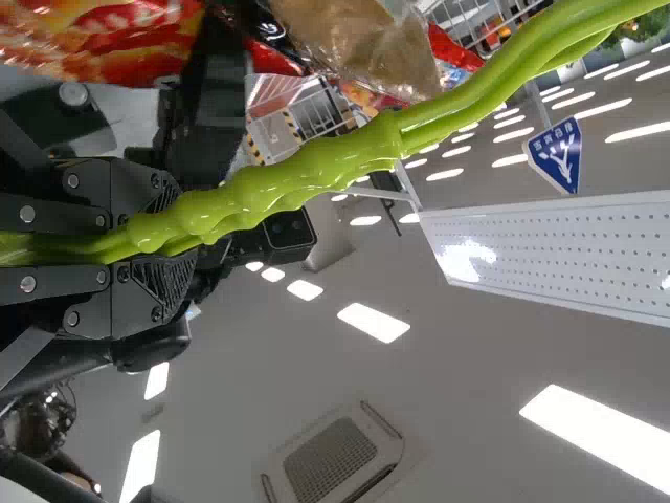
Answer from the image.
Operator: What is the true 3D distance from point (192,202) to point (499,86)?
(A) 39 mm
(B) 25 mm
(C) 96 mm
(D) 61 mm
Robot: C
Operator: From the camera, how far is point (499,86)?
(A) 201 mm
(B) 112 mm
Robot: B
Operator: Depth estimate for point (192,202), please.
(A) 60 mm
(B) 274 mm
(C) 28 mm
(D) 128 mm
Robot: D
